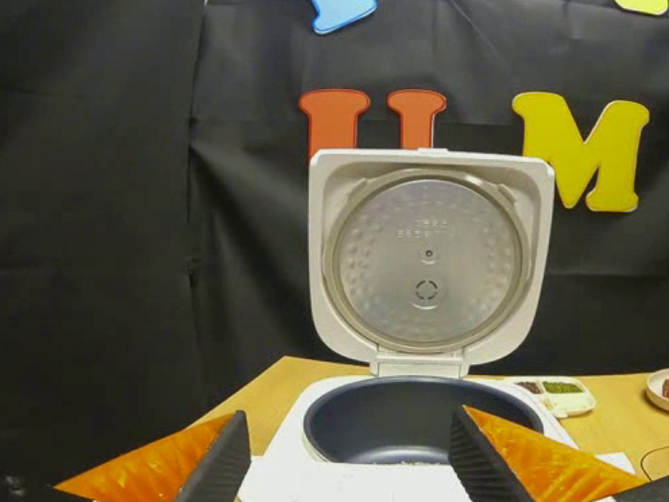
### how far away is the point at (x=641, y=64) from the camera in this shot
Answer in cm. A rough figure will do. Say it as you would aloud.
seventy-two centimetres

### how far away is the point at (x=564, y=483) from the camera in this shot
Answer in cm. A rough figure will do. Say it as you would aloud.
eight centimetres

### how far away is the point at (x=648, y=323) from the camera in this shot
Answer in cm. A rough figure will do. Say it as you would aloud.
seventy-nine centimetres

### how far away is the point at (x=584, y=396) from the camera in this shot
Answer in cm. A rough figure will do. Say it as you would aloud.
fifty-nine centimetres

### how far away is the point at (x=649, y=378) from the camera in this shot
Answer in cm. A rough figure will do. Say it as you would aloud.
sixty centimetres

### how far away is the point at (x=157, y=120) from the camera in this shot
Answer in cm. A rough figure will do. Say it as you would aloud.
eighty-four centimetres

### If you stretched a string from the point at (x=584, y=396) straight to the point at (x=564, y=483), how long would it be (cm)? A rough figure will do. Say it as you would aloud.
sixty-five centimetres

